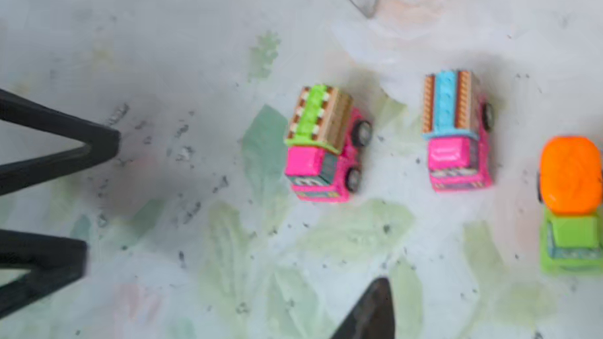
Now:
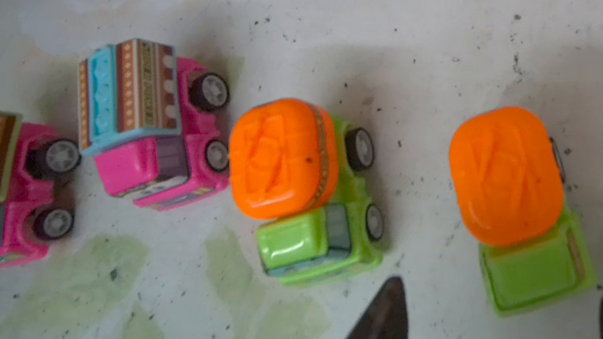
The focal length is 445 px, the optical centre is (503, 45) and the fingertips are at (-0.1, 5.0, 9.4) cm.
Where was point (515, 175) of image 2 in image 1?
out of view
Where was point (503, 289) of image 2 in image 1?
out of view
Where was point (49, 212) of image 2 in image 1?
[351, 170]
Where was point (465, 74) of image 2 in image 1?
out of view
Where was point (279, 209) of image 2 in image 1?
[577, 208]
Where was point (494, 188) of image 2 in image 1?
out of view
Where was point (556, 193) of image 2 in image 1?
out of view
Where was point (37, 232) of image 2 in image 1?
[345, 182]
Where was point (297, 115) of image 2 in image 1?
[592, 148]
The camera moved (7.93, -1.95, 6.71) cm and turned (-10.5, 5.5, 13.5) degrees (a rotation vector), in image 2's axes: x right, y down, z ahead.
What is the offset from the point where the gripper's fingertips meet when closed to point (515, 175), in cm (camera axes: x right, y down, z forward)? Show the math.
In image 1: out of view, so can't triangulate
Depth by eye: about 10.3 cm
Right of the camera: about 0.3 cm
Down from the camera: about 2.8 cm
From the fingertips = (right, down, depth) - fingertips = (0.3, 2.8, 10.3) - (-0.1, 5.0, 9.4) = (0.4, -2.2, 0.9) cm
Between the fingers? no
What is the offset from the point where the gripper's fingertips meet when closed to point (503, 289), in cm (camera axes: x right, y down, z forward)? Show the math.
In image 1: out of view, so can't triangulate
Depth by eye: about 10.4 cm
Right of the camera: about 0.0 cm
Down from the camera: about 5.3 cm
From the fingertips = (right, down, depth) - fingertips = (0.0, 5.3, 10.4) - (-0.1, 5.0, 9.4) = (0.1, 0.3, 1.0) cm
Between the fingers? maybe
